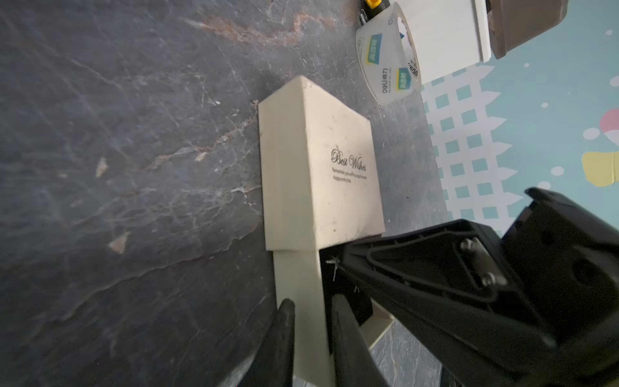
On the horizontal axis of the image, the gripper is positioned relative to the tape roll on the left.
The beige jewelry box at x=321, y=192 reaches the tape roll at x=385, y=47 after moving, by the camera's directions, 3.2 in to the right, 6.1 in up and 5.8 in forward.
